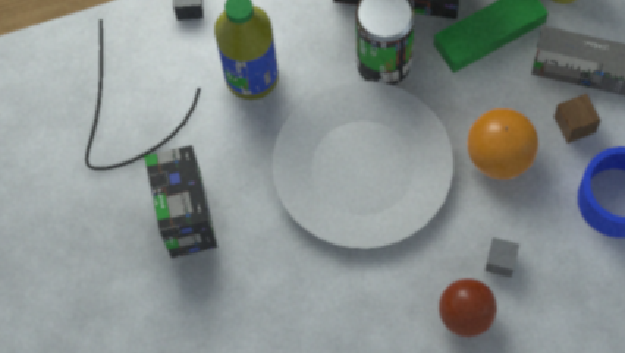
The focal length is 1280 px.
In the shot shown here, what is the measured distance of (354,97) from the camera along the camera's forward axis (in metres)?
1.482

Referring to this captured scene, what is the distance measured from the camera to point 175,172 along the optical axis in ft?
4.519

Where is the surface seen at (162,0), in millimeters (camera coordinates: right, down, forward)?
(-182, -214, 1557)

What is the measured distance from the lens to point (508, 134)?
4.565ft

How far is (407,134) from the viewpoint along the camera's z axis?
1.470m

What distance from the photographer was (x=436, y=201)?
56.13 inches

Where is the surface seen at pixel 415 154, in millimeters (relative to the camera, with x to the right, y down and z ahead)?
(119, -25, 1461)

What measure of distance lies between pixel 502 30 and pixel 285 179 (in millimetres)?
313

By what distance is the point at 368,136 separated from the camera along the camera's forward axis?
1474mm

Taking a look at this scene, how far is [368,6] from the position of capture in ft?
4.605

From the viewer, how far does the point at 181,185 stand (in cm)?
137.2
